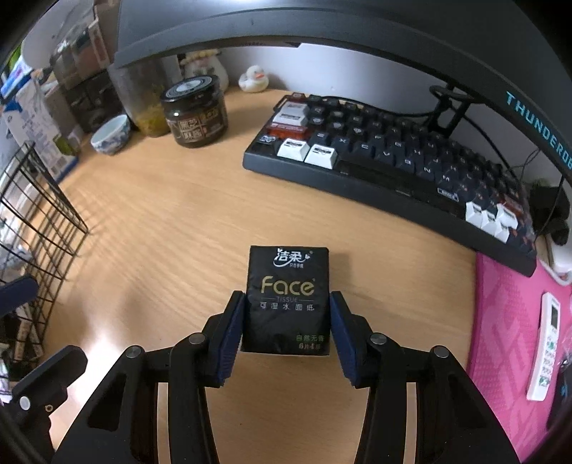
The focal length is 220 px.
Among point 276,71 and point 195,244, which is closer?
point 195,244

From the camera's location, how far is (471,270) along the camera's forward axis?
0.14m

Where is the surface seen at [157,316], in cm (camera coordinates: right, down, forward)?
(-8.9, 5.3, 12.8)

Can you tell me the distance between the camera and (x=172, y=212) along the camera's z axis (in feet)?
0.55

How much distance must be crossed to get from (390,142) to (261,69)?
21.9cm

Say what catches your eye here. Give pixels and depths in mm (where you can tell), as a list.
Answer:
- white remote control [543,346]
- pink mat [507,321]
- wooden desk [178,221]: 164 mm
- monitor [357,36]
- white rubber duck [252,79]: 252 mm

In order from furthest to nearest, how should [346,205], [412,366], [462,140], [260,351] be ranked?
[462,140], [346,205], [260,351], [412,366]

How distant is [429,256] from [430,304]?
0.126 feet

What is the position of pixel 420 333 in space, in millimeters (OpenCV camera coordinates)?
(91, 63, 118)

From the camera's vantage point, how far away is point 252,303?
0.11 meters

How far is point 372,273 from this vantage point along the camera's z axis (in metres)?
0.14

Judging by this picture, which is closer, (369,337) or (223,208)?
(369,337)

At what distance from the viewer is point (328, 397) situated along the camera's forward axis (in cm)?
10.4

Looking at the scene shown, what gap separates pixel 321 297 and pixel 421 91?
0.865 ft

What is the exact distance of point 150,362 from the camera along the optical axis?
0.06 m

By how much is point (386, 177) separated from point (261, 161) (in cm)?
10.0

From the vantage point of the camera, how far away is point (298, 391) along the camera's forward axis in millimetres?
106

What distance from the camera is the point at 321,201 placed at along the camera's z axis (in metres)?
0.17
